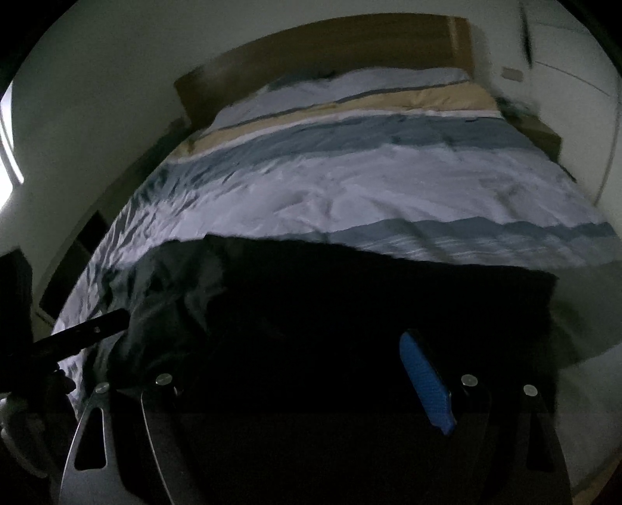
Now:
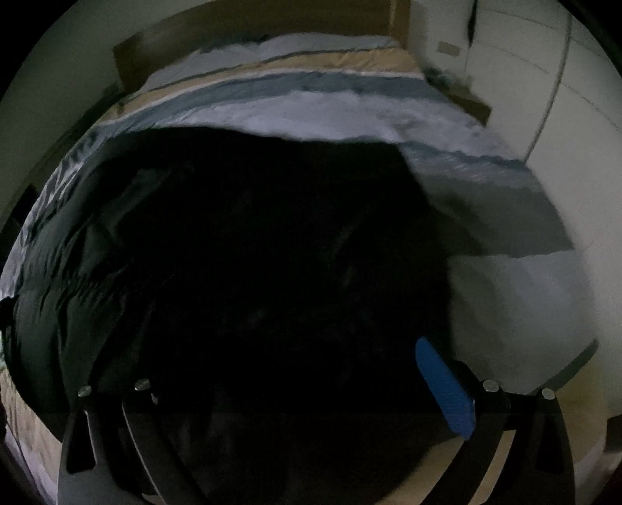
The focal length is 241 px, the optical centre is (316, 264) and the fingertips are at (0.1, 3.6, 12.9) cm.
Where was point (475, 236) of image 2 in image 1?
[575, 342]
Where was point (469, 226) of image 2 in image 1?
[572, 330]
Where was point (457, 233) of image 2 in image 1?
[563, 345]
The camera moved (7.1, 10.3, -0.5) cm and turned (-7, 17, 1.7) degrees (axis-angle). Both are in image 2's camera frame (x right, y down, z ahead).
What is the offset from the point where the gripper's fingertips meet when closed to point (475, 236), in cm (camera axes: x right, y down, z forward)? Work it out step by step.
Match in image 1: (575, 342)
Lens distortion: too large to triangulate
Estimated depth ≈ 26.8 cm
Right of the camera ≈ 21.1 cm
Down from the camera ≈ -3.7 cm
Offset = (right, down, depth) − fingertips = (21.1, -3.7, 26.8) − (0.1, 3.6, 12.9) = (21.0, -7.3, 13.9) cm
Would the fingertips close on that exact spot? no
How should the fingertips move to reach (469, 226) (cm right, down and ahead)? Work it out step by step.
Match in image 1: (572, 330)
Lens distortion: too large to triangulate
Estimated depth ≈ 27.6 cm
Right of the camera ≈ 20.9 cm
Down from the camera ≈ -5.2 cm
Offset = (right, down, depth) − fingertips = (20.9, -5.2, 27.6) − (0.1, 3.6, 12.9) = (20.8, -8.8, 14.7) cm
Would the fingertips close on that exact spot? no
